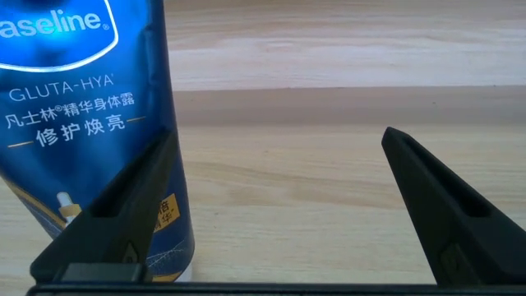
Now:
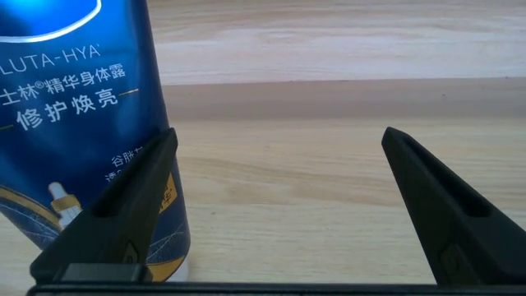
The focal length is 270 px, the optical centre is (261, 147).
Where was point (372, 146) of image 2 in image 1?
[366, 152]
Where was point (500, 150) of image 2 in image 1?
[485, 155]
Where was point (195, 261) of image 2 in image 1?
[198, 257]
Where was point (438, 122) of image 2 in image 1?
[429, 128]
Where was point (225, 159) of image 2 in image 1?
[226, 163]
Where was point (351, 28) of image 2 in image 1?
[346, 38]
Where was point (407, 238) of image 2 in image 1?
[396, 237]
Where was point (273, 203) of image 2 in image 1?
[272, 204]
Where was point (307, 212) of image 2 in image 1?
[304, 213]
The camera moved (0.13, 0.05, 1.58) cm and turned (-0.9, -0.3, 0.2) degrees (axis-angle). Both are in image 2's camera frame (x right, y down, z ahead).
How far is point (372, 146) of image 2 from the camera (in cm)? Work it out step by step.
In image 1: (366, 152)
Lens distortion: small
Without the rotation = (366, 152) rotated by (0.9, 0.3, -0.2) degrees = (368, 147)
Disparity in x = 368 - 372 = -4 px, too small to triangulate
Depth by eye ≈ 28.7 cm
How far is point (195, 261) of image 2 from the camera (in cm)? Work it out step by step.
In image 1: (198, 257)
Lens distortion: small
Without the rotation = (198, 257) rotated by (0.9, 0.3, -0.2) degrees = (200, 252)
Disparity in y = 252 - 261 = -9 px, too small to triangulate
Depth by eye ≈ 18.9 cm
